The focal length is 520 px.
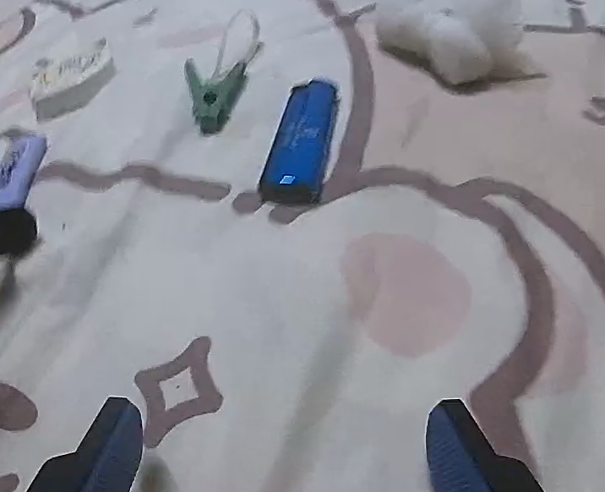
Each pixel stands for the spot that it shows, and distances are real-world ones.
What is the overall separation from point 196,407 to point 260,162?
0.362 feet

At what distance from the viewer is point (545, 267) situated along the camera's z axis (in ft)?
0.539

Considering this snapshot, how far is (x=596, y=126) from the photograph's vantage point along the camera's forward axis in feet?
0.719

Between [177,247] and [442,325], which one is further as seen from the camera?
[177,247]

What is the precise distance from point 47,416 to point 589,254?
0.188m

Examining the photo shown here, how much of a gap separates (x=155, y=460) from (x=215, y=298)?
56 mm

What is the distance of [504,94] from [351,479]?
0.663ft

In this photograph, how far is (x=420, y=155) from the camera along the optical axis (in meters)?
0.211

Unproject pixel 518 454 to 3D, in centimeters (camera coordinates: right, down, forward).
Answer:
(5.7, 5.4, 12.1)

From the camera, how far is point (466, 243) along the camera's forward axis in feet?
0.572

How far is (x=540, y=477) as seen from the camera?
0.116 m

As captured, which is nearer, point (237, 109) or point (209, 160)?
point (209, 160)

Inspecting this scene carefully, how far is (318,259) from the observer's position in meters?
0.174

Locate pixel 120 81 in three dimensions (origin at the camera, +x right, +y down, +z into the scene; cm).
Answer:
(-10.2, -9.4, 27.4)

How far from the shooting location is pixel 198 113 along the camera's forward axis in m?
0.234

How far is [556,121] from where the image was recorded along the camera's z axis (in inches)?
8.80

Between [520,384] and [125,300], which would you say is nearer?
[520,384]

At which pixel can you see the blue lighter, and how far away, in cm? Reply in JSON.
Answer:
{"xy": [300, 141], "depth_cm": 21.2}
